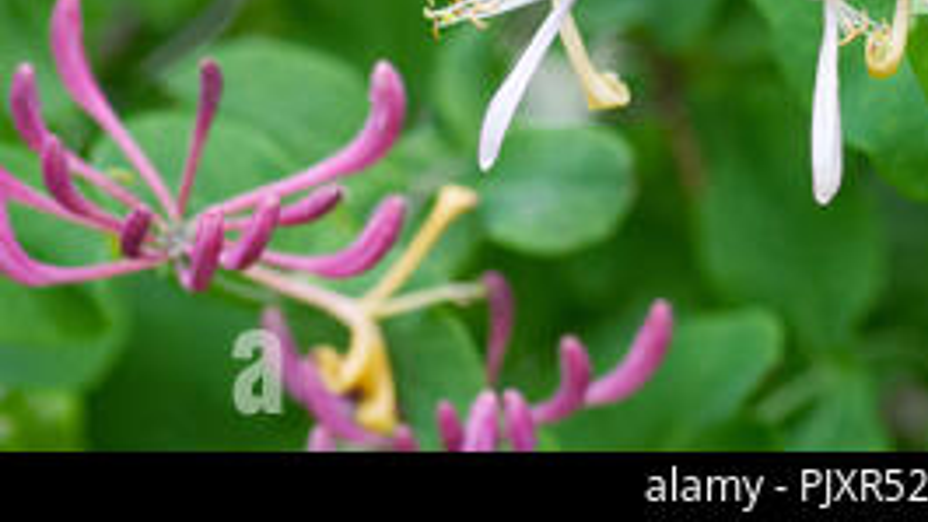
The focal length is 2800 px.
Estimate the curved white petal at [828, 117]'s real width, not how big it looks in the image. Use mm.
Approximately 3 mm
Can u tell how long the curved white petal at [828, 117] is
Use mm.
Approximately 23 mm
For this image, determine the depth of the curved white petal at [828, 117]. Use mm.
Approximately 312 mm
